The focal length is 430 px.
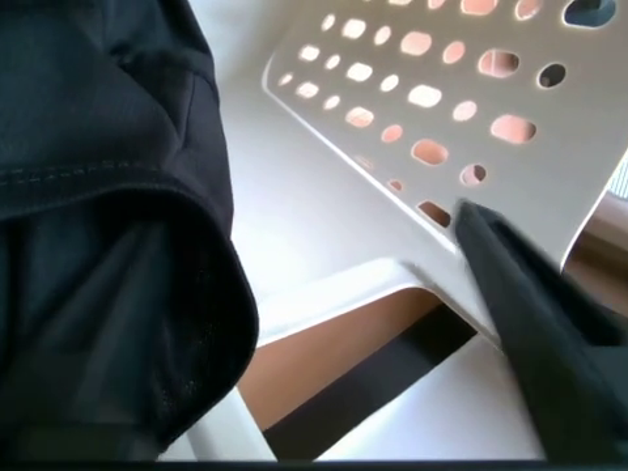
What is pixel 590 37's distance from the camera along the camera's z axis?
23.4 centimetres

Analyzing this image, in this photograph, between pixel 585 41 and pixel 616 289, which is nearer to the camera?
pixel 585 41

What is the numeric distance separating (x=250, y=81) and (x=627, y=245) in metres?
0.484

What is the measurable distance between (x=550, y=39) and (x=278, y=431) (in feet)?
2.270

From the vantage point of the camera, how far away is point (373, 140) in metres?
0.295

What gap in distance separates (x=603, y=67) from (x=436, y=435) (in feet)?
2.025

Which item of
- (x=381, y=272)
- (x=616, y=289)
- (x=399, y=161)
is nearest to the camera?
(x=381, y=272)

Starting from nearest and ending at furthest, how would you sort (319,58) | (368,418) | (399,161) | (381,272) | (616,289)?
(381,272)
(399,161)
(319,58)
(616,289)
(368,418)

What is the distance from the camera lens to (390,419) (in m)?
0.716

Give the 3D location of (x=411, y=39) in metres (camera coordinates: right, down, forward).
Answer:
(0.069, -0.140, 0.305)

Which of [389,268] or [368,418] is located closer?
[389,268]

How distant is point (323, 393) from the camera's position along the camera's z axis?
2.501ft

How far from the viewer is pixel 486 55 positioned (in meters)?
0.269

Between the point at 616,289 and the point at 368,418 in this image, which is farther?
the point at 368,418

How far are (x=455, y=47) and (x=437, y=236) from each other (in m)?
0.136

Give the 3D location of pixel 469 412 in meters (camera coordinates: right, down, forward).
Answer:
(0.253, 0.290, 0.702)

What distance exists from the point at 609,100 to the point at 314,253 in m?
0.172

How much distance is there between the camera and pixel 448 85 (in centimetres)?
28.1

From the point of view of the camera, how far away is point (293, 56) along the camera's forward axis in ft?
1.197

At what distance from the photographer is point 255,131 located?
32.7cm

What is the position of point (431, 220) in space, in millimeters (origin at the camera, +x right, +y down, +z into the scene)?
(65, -8, 241)

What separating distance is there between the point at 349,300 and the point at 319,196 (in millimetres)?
84

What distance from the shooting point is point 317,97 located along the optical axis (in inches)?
13.33
